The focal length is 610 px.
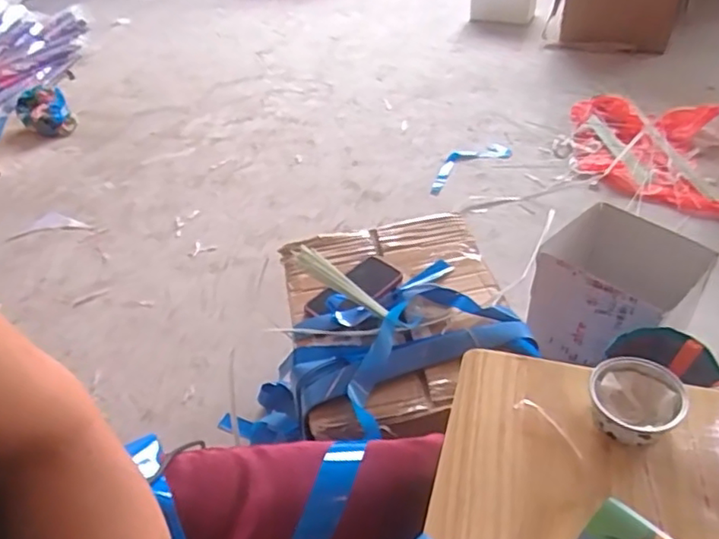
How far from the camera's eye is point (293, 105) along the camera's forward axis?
2.413 metres

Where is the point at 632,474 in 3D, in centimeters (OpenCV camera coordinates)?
(24.4, 18.3, 53.1)

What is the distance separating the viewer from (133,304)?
155.0 cm

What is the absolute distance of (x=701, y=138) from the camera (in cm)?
185.3

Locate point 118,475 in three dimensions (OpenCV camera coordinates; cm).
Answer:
(-14.4, 12.3, 35.7)

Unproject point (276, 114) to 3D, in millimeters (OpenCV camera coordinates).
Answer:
(-313, -584, 2313)

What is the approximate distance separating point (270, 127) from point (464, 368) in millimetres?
1791

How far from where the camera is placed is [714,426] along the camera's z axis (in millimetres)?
558

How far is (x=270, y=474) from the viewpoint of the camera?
1.778 feet

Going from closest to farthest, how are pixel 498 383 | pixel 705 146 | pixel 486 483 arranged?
1. pixel 486 483
2. pixel 498 383
3. pixel 705 146

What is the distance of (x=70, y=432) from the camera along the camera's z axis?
34.8cm

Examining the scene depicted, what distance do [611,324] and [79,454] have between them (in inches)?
38.80

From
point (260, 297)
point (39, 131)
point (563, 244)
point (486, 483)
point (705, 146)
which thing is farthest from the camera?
point (39, 131)

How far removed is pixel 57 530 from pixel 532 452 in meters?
0.398

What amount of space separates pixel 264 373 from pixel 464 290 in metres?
0.572

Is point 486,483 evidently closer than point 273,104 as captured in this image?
Yes

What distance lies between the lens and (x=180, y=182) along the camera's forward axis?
2053 mm

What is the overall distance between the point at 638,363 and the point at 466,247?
54.0 cm

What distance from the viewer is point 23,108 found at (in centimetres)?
234.4

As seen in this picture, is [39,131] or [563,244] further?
[39,131]

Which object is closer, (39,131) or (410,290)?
(410,290)

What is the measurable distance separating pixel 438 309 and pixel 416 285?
0.234 feet

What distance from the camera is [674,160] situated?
5.873 feet
